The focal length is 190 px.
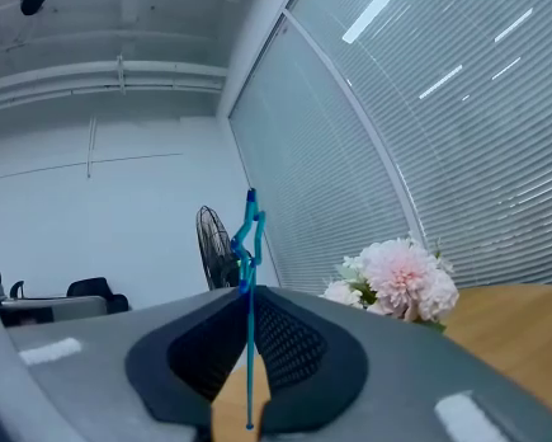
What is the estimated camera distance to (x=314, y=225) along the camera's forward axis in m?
1.15

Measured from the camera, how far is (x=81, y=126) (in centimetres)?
119.5

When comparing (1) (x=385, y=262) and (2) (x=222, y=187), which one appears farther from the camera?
(2) (x=222, y=187)

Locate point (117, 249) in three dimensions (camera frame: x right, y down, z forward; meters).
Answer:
(-1.233, 0.269, 1.229)

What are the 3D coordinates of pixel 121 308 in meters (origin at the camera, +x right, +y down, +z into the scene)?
(-1.087, 0.678, 1.099)

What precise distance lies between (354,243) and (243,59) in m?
1.66

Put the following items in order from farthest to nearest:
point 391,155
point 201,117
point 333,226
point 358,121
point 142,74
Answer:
point 201,117, point 142,74, point 333,226, point 358,121, point 391,155

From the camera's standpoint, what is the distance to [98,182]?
4.041ft

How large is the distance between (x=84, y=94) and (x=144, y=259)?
6.650 feet

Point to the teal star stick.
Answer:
[249, 248]

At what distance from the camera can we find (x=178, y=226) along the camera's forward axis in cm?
150.2

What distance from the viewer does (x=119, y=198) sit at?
1.31 m

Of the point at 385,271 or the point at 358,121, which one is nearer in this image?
the point at 385,271

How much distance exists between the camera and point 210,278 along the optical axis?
1203 millimetres

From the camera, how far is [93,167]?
1223mm

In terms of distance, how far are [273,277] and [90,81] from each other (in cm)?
235.4

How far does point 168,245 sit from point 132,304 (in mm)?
545

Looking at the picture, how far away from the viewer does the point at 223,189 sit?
5.797 ft
